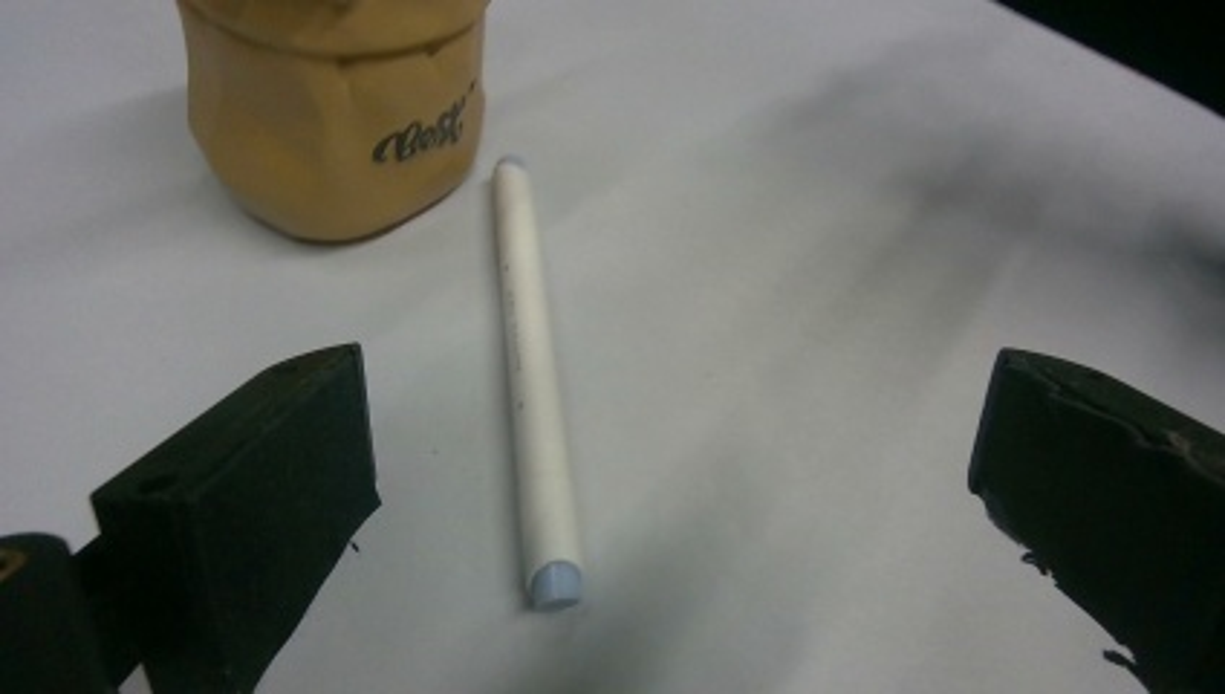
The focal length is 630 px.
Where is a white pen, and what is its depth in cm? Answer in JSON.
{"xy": [541, 458], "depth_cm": 14.9}
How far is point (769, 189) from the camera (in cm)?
25.3
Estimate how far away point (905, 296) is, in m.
0.23
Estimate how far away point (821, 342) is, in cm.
20.8
